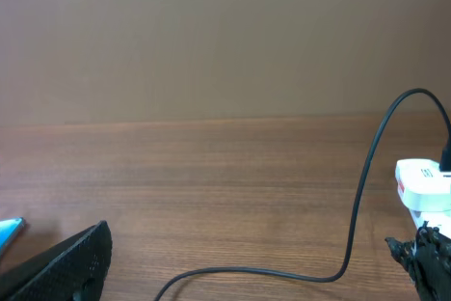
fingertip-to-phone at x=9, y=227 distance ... 17.4 inches
